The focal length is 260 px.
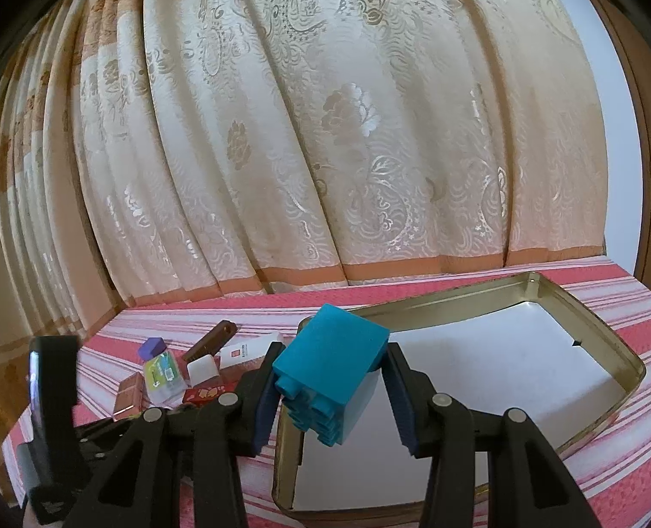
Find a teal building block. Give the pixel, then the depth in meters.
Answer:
(330, 371), 0.088 meters

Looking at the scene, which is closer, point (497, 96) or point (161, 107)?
point (497, 96)

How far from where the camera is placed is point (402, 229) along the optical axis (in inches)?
14.62

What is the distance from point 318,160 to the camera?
365 mm

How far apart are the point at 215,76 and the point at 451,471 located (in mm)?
517

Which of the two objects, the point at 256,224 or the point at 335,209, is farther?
the point at 256,224

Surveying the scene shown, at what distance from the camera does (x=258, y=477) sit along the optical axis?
150 millimetres

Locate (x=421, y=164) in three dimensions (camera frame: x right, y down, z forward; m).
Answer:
(0.130, -0.139, 0.327)

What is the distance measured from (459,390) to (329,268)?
0.279 m

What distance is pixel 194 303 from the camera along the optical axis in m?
0.500

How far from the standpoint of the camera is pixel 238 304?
0.446 m

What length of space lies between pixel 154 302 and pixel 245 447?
627 mm

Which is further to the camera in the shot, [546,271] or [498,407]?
[546,271]

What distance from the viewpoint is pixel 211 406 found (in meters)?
0.070

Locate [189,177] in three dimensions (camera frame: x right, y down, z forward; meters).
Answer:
(-0.221, -0.145, 0.372)

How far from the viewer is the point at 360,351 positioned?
0.308 ft

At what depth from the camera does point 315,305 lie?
0.391 m

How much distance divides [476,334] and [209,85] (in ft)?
1.805

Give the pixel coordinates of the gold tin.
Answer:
(587, 324)
